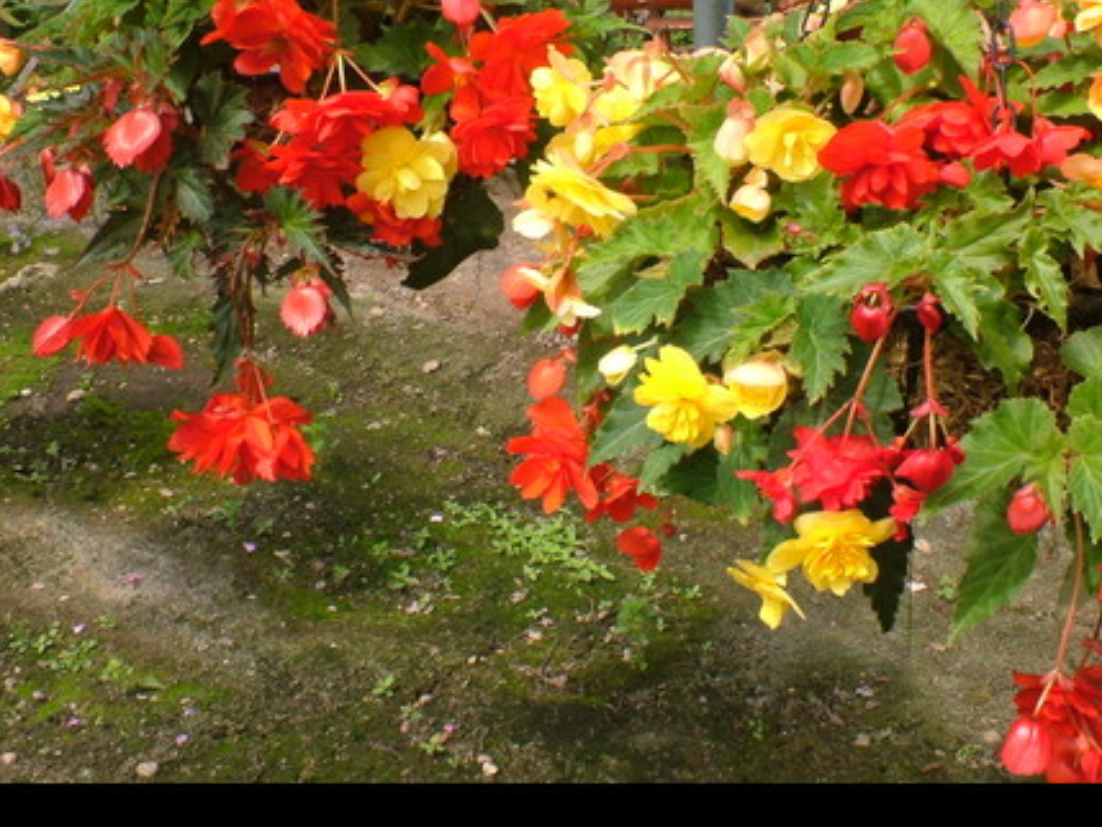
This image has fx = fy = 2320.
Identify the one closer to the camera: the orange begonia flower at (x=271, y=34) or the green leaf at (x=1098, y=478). the green leaf
